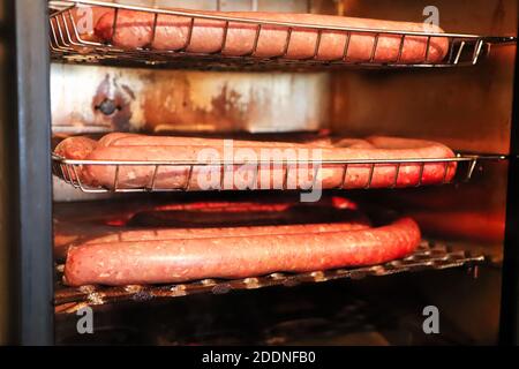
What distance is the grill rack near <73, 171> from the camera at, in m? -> 0.702 meters
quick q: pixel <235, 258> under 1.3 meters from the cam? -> Yes
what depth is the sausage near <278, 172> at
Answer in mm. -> 762 millimeters
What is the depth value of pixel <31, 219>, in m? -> 0.634 meters
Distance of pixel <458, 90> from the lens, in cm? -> 85.8 centimeters
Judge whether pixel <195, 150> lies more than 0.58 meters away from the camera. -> Yes
